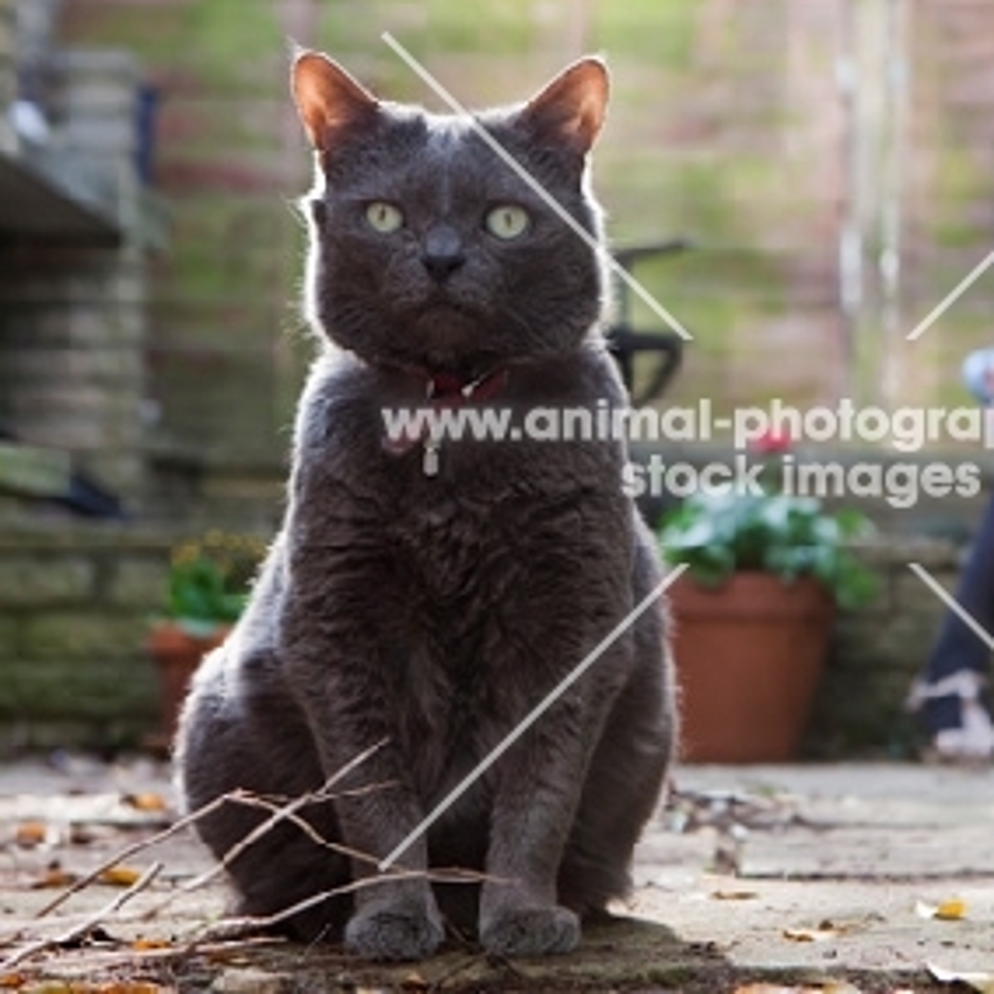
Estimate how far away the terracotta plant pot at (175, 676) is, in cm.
390.4
